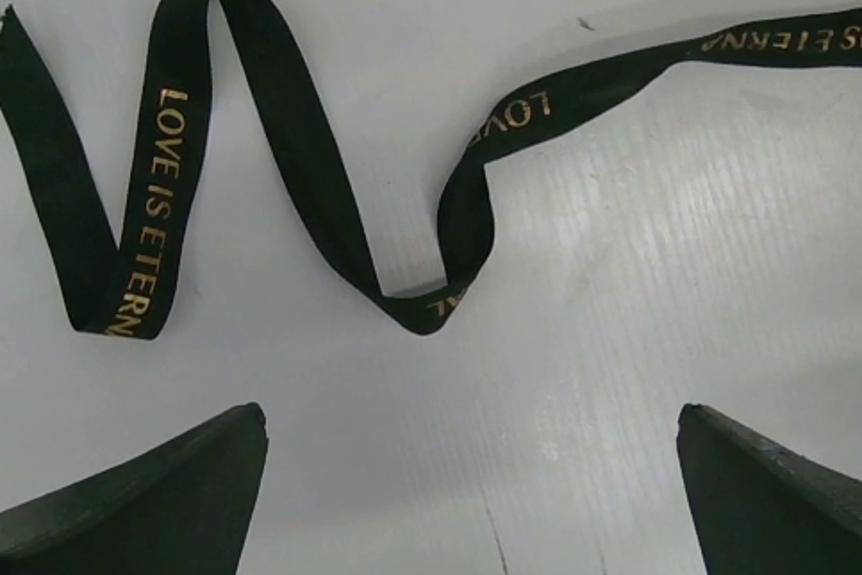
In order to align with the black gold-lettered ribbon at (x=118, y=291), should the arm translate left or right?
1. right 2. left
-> 2
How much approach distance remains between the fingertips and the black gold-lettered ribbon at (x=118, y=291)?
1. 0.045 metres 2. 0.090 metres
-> 2
